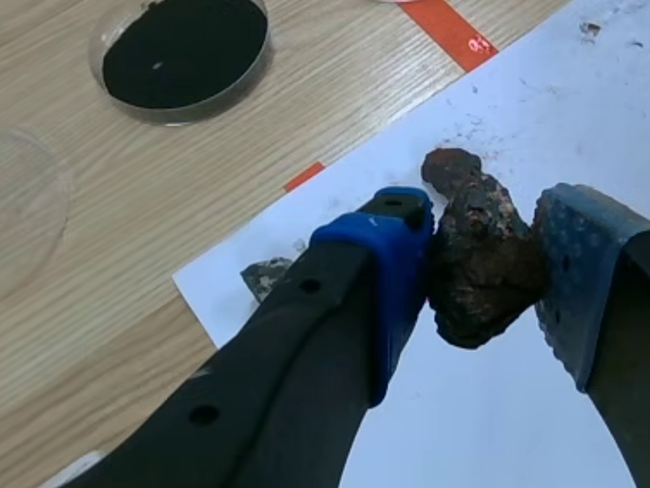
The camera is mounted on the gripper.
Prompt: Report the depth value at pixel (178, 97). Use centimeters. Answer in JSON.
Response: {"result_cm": 33.1}

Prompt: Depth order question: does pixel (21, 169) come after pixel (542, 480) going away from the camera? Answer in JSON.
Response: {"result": true}

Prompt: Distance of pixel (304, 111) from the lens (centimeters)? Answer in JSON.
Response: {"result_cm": 32.0}

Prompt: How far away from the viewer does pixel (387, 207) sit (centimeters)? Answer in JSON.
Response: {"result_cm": 13.7}

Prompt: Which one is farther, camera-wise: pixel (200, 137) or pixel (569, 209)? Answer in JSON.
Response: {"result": "pixel (200, 137)"}

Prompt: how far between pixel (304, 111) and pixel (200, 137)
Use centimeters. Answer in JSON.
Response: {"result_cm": 4.9}

